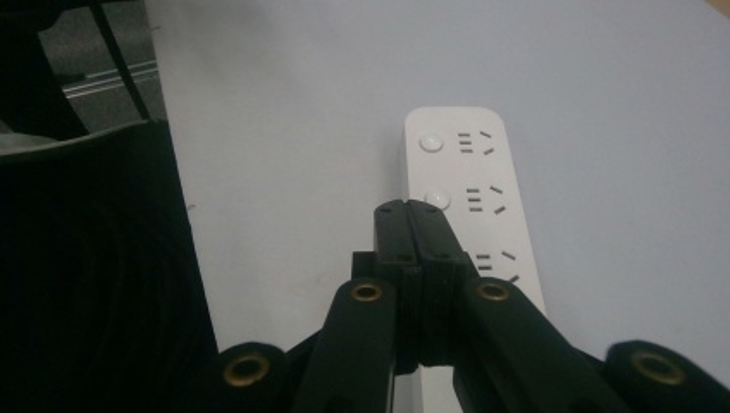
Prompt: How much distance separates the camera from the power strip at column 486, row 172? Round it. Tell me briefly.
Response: Close to 0.23m.

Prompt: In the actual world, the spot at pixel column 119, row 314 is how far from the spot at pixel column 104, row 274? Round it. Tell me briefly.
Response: It's about 0.03m.

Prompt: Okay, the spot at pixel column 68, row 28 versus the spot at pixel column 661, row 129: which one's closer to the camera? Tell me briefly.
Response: the spot at pixel column 661, row 129

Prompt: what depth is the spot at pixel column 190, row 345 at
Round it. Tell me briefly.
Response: It's roughly 0.29m from the lens.

